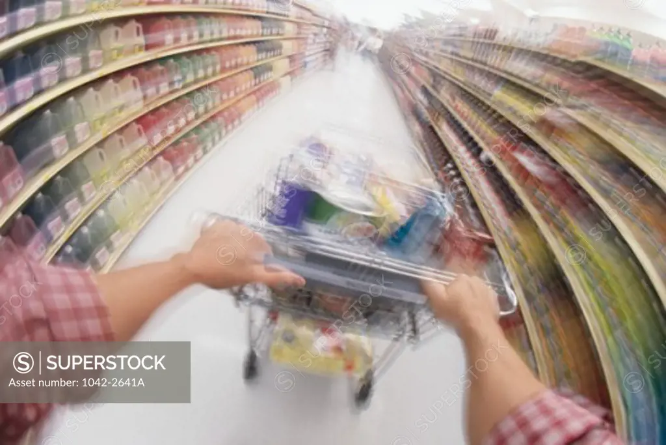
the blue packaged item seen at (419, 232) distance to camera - 8ft
